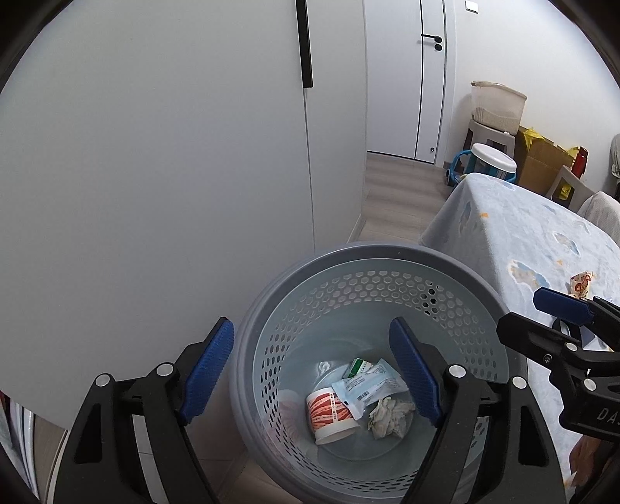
What's nearer the camera in this picture, the red-and-white paper cup at (329, 413) or the stool at (491, 132)? the red-and-white paper cup
Estimate the camera's range to the crumpled tissue at (390, 417). around 30.3 centimeters
Which one is more in the foreground, the light blue snack packet at (372, 386) or the surface at (454, 278)? the surface at (454, 278)
The grey perforated trash basket at (349, 252) is how far from the camera? around 25.7 centimeters
What distance is the surface at (310, 373) from the camera at? around 35.2 centimeters
From this vantage point, how far off is the surface at (458, 332)? around 24.1 centimeters
How far from the camera would you say the surface at (338, 297) is? around 29.3 centimeters
Would the surface at (479, 433) be more than 9.9 centimeters from the camera in this shot? yes
